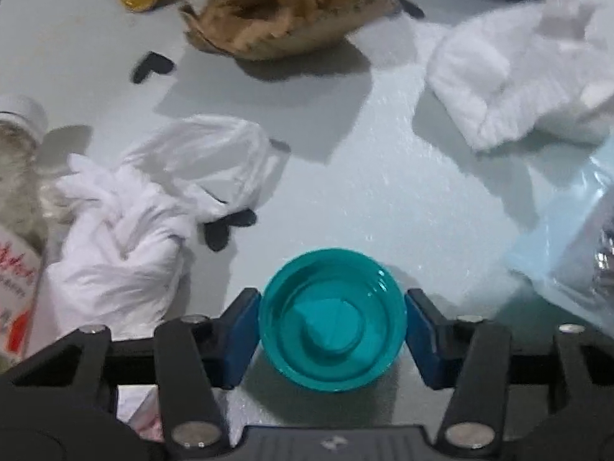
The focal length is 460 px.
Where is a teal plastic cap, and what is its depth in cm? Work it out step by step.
Location: (332, 317)
Edges: (332, 249), (332, 391)
Size in the image = 391 - 249 = 142 px
Actual size ~ 4.4 cm
Depth = focal length * actual size / size in the image = 460 * 4.4 / 142 = 14.3 cm
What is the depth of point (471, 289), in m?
0.187
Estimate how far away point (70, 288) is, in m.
0.134
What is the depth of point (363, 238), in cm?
19.9
